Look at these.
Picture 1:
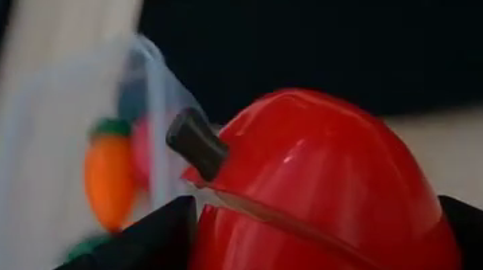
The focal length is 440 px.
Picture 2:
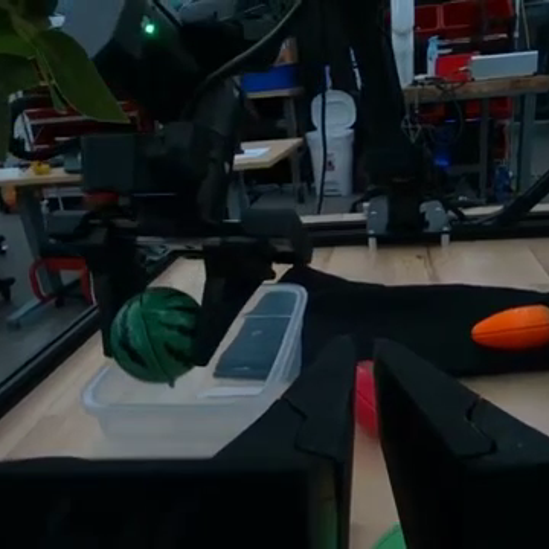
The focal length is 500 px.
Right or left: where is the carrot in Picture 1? left
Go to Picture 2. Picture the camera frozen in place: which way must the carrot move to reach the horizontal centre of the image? left
